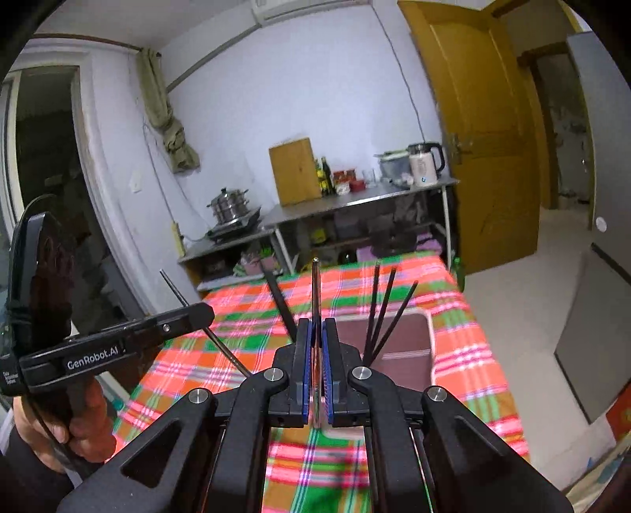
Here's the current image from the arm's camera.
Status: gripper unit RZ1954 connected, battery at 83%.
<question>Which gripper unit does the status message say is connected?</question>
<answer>RZ1954</answer>
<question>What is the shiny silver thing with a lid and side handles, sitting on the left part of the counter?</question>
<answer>A metal cooking pot</answer>
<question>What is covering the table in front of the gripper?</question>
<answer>The table is covered with a colourful plaid cloth in red, green, orange and white.</answer>
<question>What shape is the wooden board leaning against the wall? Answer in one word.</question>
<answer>Rectangular</answer>
<question>How long would a straight line from the pink holder at x=411, y=341 to the spot at x=465, y=268 be (m)?</question>
<answer>1.53 m</answer>
